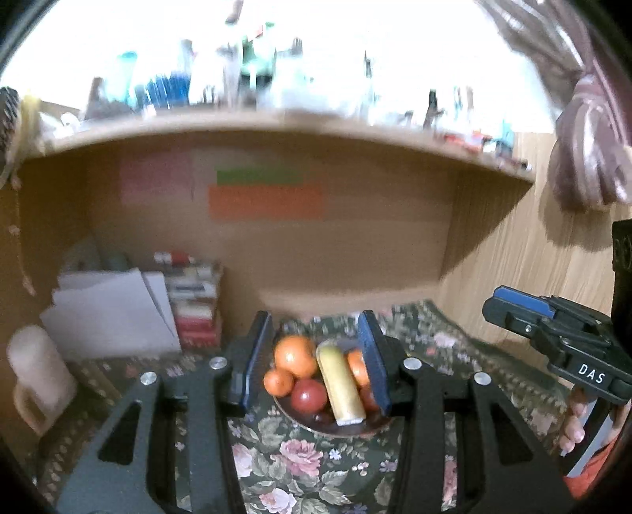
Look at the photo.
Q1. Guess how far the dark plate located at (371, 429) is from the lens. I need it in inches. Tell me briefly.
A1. 9.1in.

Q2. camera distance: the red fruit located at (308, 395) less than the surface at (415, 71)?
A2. yes

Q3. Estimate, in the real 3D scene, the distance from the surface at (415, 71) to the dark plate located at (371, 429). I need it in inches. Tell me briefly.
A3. 23.2in

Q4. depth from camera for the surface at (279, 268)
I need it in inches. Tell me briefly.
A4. Its depth is about 18.0in.

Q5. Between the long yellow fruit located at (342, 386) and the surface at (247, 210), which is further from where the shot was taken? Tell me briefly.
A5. My answer is the surface at (247, 210).

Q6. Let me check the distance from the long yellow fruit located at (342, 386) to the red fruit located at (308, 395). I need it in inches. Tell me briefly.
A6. Estimated: 1.7in.

